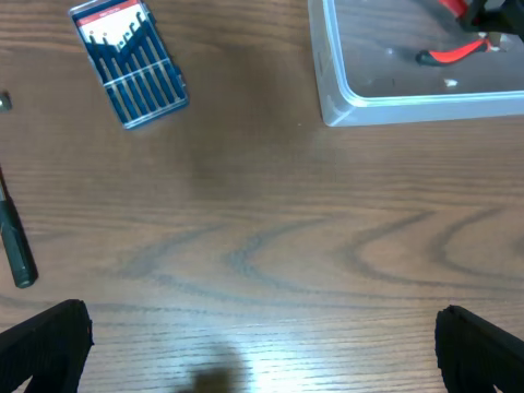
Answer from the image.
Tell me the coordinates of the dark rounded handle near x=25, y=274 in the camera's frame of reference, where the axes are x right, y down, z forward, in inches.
(-8.5, 2.8, 12.5)
